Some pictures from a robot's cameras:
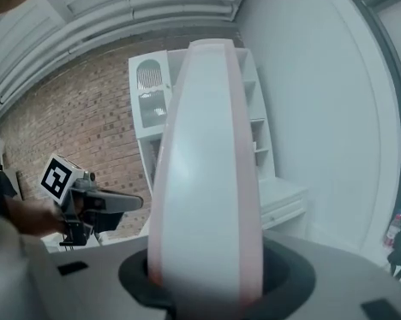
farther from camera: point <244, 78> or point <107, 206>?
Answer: point <244, 78>
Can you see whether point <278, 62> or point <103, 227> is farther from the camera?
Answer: point <278, 62>
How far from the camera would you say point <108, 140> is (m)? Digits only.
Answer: 1.141
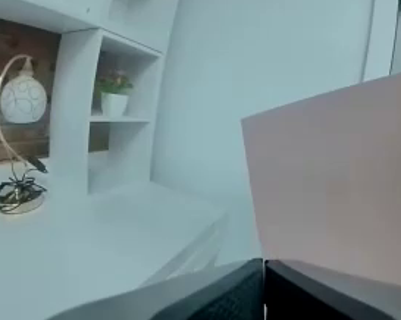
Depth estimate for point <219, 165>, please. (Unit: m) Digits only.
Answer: 0.941
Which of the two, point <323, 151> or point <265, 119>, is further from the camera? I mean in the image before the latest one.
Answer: point <265, 119>
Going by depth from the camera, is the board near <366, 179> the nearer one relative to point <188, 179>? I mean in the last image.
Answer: Yes.
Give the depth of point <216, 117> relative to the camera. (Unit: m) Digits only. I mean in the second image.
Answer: 0.918
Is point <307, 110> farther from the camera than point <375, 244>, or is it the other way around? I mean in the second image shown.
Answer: point <307, 110>
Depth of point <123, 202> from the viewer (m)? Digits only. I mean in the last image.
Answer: 0.717
